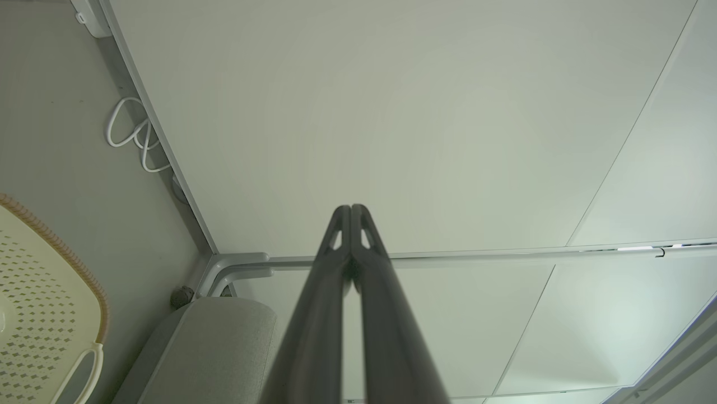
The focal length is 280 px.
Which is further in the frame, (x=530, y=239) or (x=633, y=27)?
(x=530, y=239)

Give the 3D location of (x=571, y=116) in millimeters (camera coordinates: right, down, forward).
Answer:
(516, -188, 652)

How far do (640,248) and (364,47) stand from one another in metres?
1.104

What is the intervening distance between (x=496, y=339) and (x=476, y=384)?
440mm

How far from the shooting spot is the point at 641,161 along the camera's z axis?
2.338 ft

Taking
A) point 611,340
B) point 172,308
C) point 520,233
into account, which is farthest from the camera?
point 611,340

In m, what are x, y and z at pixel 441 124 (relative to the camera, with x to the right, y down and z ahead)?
(0.200, -0.169, 0.664)

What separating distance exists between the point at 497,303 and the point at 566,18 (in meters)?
0.937

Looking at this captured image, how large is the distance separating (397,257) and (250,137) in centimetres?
58.6

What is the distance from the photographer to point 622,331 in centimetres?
116.0

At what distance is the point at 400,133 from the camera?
0.676 meters

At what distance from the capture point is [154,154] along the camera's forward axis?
0.726 m

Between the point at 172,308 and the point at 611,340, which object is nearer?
the point at 172,308

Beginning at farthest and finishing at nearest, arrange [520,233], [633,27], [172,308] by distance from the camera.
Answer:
[520,233]
[172,308]
[633,27]

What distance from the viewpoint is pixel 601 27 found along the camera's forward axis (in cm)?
54.2

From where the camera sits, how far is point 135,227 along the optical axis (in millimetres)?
658

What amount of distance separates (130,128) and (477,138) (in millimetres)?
853

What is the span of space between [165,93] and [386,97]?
49.9 centimetres

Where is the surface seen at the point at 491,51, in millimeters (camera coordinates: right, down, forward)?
(281, -302, 572)

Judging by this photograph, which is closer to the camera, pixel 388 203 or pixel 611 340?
pixel 388 203

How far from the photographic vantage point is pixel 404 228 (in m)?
0.855

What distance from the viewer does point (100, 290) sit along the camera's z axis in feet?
1.276

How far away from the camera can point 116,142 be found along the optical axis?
607mm
